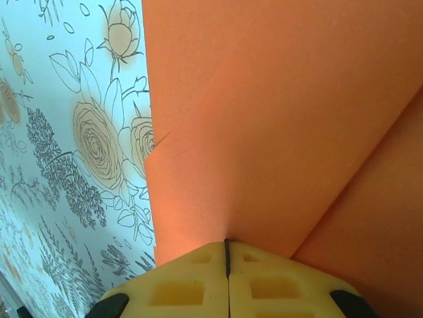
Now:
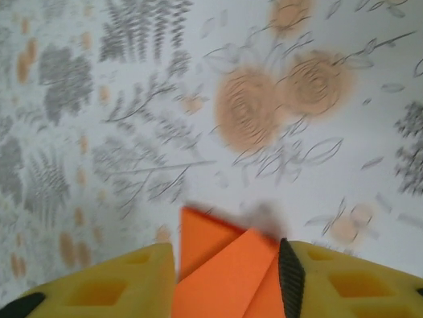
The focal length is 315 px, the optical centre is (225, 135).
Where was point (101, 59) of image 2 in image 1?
out of view
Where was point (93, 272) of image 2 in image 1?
on the gripper
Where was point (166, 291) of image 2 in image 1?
on the gripper
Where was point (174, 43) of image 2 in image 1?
out of view
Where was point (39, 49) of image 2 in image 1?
out of view
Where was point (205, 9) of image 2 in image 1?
out of view
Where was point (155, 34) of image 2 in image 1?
out of view
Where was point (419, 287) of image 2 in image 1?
on the gripper
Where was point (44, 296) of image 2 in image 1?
on the gripper
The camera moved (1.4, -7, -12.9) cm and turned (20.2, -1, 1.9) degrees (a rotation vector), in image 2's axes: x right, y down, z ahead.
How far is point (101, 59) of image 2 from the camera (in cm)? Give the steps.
Match in image 1: out of view, so can't triangulate
Depth by eye: about 27.2 cm
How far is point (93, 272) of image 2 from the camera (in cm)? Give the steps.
Match in image 1: it moves with the camera, so can't triangulate
Depth by eye: about 7.1 cm
